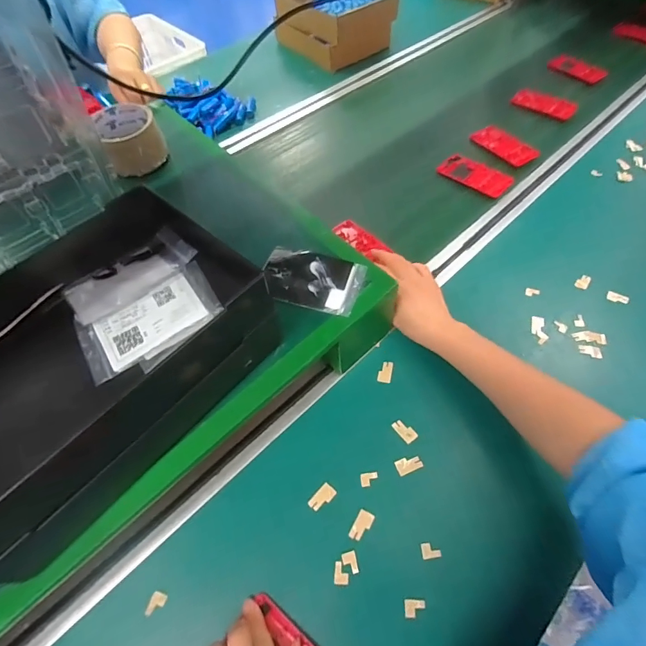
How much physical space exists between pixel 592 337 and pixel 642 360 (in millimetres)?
98

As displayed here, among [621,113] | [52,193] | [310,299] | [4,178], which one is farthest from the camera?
[621,113]

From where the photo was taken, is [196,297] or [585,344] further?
[585,344]

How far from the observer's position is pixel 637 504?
0.257 metres

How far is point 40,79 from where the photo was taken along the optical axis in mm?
243

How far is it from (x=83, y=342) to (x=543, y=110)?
33.74 inches

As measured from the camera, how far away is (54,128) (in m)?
0.279

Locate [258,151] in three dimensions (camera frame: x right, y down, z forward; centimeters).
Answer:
(-11.6, -32.1, 74.3)

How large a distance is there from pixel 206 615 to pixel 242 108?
762 mm

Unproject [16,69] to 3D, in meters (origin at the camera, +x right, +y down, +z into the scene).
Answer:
(-0.170, -0.143, 0.234)

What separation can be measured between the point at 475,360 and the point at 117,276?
0.367 meters

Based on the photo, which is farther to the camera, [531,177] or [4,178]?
[531,177]

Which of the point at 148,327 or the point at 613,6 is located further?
the point at 613,6

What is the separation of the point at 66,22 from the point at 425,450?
0.989 meters

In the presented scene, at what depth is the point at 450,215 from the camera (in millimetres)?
733

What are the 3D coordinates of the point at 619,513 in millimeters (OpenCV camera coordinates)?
(203, 129, 265)

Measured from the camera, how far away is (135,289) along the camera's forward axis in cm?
36.4

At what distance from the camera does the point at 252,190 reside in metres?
0.516

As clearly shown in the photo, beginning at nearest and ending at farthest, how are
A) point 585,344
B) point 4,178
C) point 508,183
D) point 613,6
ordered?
point 4,178 < point 585,344 < point 508,183 < point 613,6

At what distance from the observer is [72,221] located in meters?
0.359

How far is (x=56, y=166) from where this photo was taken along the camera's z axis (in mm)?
304

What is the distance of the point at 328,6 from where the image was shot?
77.5 cm

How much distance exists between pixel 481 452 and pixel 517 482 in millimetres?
44
